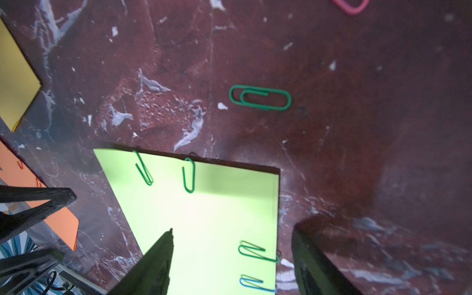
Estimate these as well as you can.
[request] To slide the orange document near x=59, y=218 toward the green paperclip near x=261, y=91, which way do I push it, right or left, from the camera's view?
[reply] right
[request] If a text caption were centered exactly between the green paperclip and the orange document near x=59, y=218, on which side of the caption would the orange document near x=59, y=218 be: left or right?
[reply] left
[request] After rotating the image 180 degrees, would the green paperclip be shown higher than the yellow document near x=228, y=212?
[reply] no
